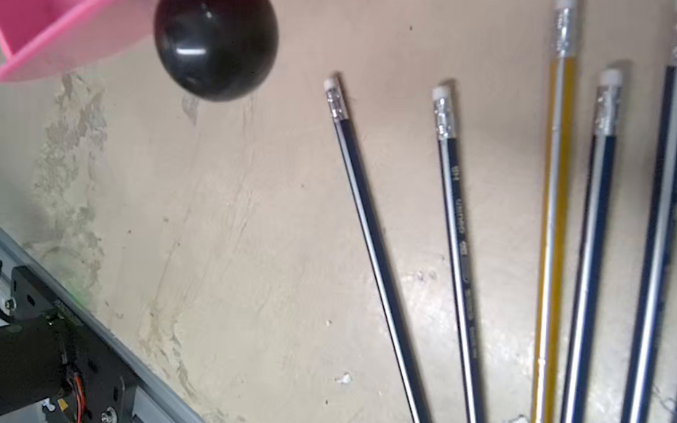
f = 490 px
**Give me the depth of the point at [136, 422].
Options: 363 mm | 727 mm**
363 mm

**Give me the depth of the point at [25, 66].
Options: 228 mm | 52 mm | 139 mm | 85 mm**
139 mm

**Give me the depth of the point at [523, 185].
Options: 118 mm | 183 mm**
183 mm

**Give me the depth of the point at [195, 190].
Options: 293 mm | 166 mm**
293 mm

**Give me the depth of the point at [668, 264].
Options: 110 mm | 158 mm | 227 mm | 77 mm**
158 mm

**Give me the depth of the point at [65, 154].
Options: 1757 mm | 389 mm | 826 mm | 3735 mm**
389 mm

**Let me know the depth of the point at [288, 309].
Options: 257 mm | 425 mm**
257 mm

**Taking depth into account, what's the distance between the point at [668, 264] and the point at [65, 154]?
Options: 680 mm | 141 mm | 403 mm | 238 mm**
403 mm

